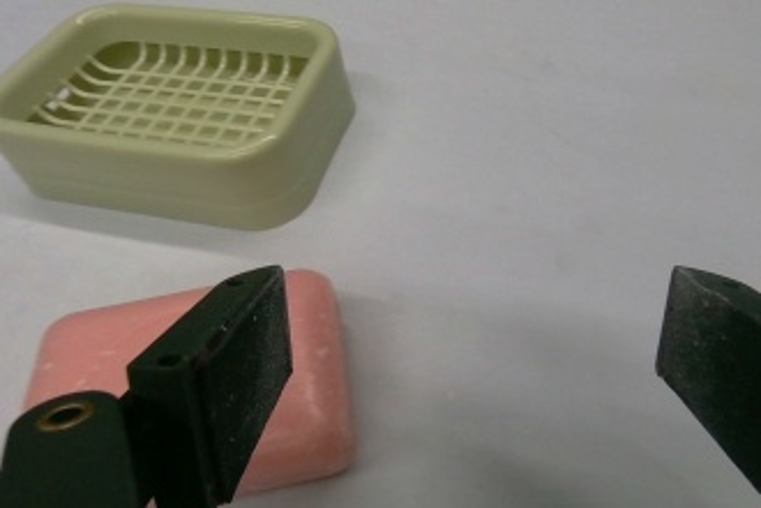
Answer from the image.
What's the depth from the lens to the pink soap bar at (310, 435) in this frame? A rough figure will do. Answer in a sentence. The pink soap bar at (310, 435) sits about 12 cm away.
